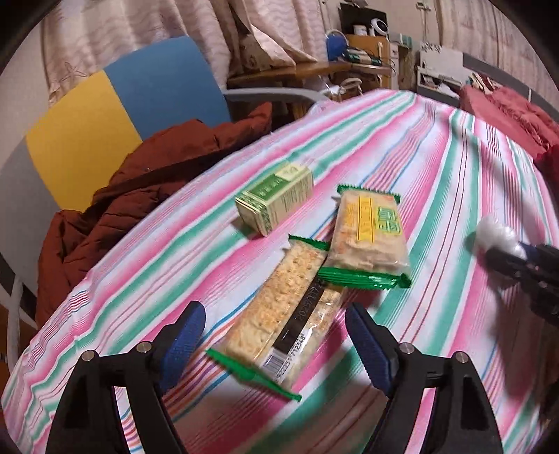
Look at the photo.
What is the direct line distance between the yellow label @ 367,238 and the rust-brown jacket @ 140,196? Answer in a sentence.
The 3D distance between the yellow label @ 367,238 and the rust-brown jacket @ 140,196 comes to 350 millimetres.

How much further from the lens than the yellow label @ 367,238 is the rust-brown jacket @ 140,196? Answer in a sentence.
Seen from the camera, the rust-brown jacket @ 140,196 lies further off than the yellow label @ 367,238 by about 181 millimetres.

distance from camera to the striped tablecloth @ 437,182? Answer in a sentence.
The striped tablecloth @ 437,182 appears at a camera distance of 188 millimetres.

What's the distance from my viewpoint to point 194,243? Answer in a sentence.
Relative to the camera, point 194,243 sits at a depth of 192 millimetres.

